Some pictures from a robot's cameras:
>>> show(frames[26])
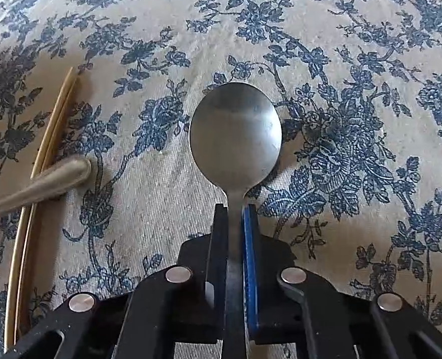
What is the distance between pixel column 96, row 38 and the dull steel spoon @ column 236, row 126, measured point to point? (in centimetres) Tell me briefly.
About 12.8 cm apart.
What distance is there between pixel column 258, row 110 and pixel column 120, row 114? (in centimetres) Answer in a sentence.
It comes to 7.4 cm.
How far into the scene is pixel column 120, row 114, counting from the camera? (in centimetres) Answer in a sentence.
It's about 15.7 cm away.
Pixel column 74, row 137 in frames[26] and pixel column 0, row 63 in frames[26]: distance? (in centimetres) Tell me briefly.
roughly 11.7 cm
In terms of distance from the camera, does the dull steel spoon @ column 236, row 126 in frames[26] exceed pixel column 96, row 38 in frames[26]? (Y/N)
N
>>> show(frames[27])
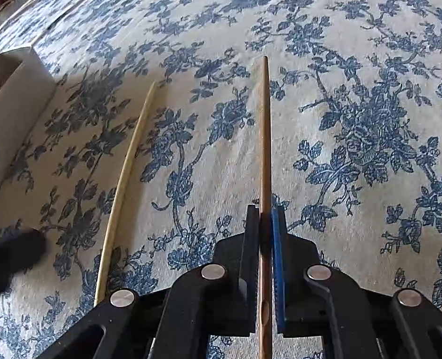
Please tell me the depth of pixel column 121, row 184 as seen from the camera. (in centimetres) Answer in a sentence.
Pixel column 121, row 184 sits about 17.7 cm away.
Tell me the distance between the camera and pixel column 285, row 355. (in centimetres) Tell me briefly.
Roughly 11.4 cm.
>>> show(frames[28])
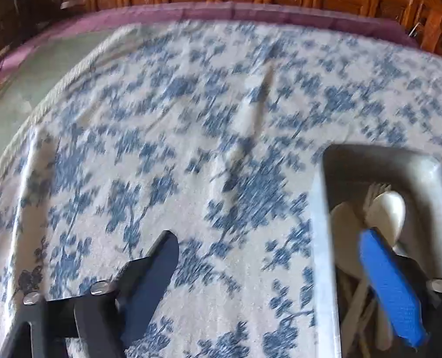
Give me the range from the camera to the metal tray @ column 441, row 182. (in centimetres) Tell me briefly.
Depth: 17.9 cm.
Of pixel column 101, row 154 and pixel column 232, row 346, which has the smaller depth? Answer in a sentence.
Pixel column 232, row 346 is closer.
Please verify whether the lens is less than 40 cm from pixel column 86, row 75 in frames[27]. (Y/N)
Y
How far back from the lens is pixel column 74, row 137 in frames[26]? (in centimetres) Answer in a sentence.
The camera is 15.1 cm from pixel column 74, row 137 in frames[26].
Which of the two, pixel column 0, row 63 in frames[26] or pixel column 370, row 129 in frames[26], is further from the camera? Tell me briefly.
Pixel column 0, row 63 in frames[26], I'd say.
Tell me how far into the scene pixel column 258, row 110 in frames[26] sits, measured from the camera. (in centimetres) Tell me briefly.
Somewhere near 13.8 cm.
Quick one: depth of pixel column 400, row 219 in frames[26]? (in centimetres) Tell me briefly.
Looks like 12.9 cm.
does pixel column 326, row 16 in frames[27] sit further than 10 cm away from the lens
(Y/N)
Y
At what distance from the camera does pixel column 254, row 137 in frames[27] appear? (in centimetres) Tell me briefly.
About 17.6 cm.
